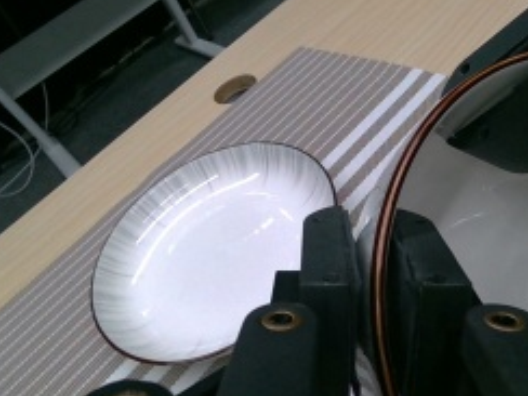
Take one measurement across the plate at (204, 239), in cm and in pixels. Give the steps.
Actual size: about 18.0 cm
Edge pixels: (119, 347), (291, 147)
Apparent size = sqrt((291 - 119)^2 + (347 - 147)^2) = 264 px
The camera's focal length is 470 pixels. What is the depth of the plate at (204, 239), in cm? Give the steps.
Depth = focal length * actual size / apparent size = 470 * 18.0 / 264 = 32.0 cm
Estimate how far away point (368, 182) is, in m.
0.35
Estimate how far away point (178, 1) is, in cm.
217.2
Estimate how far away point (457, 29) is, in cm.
44.0
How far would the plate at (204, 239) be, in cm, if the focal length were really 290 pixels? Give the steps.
Depth = focal length * actual size / apparent size = 290 * 18.0 / 264 = 19.8 cm
